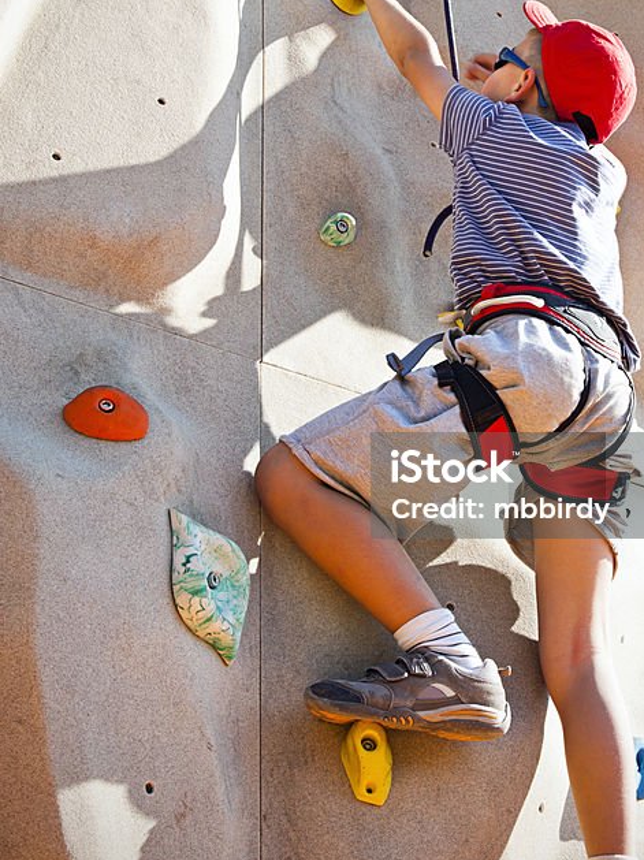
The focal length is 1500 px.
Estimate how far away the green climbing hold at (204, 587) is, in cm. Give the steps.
Endpoints: (171, 509), (227, 665)
Real size ~ 22.9 cm
Apparent size = sqrt((227 - 171)**2 + (665 - 509)**2) = 166 px
Depth = focal length * real size / apparent size = 1500 * 22.9 / 166 = 206.9 cm
